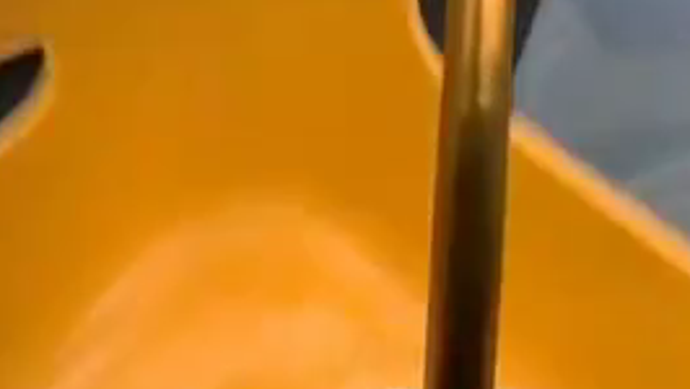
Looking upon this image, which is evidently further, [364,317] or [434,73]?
[364,317]

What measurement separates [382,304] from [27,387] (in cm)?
6.6

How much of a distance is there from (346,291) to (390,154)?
0.031 meters

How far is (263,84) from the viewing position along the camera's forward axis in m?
0.141

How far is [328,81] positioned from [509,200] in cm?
3.6

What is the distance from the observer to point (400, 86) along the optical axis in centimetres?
13.5

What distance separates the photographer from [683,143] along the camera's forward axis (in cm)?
15.6

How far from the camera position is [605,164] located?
0.172 m

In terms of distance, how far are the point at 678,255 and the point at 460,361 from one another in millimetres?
52

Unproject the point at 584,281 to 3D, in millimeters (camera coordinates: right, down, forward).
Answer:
(39, 14, 137)

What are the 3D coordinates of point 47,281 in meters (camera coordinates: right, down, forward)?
(-0.050, 0.015, 0.140)

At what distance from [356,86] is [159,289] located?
5.3cm

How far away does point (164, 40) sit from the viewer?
0.424 ft

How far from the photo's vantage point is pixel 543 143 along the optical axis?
13.2cm

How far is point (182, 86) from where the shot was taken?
0.451ft

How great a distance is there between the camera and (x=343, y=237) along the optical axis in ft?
0.534

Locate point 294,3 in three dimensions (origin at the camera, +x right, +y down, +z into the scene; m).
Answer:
(-0.008, -0.028, 0.130)

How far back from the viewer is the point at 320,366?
155mm

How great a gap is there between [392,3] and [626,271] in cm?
5.4

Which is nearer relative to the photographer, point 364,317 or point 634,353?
point 634,353
